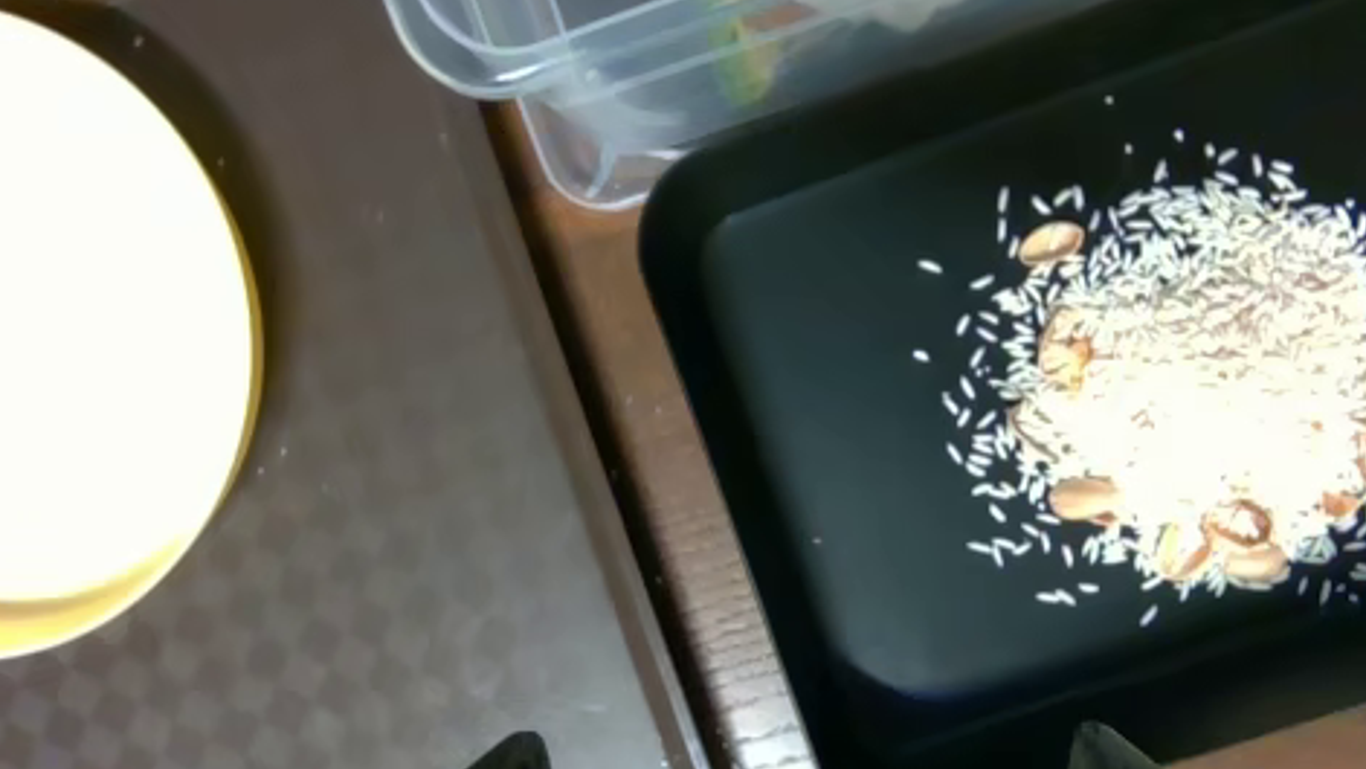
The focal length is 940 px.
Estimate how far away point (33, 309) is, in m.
0.28
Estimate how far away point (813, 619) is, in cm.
28.1
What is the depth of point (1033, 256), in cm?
26.9
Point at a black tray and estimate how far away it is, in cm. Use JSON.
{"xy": [1352, 62], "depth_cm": 26.2}
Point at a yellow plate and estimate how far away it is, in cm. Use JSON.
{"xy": [62, 280], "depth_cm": 28.0}
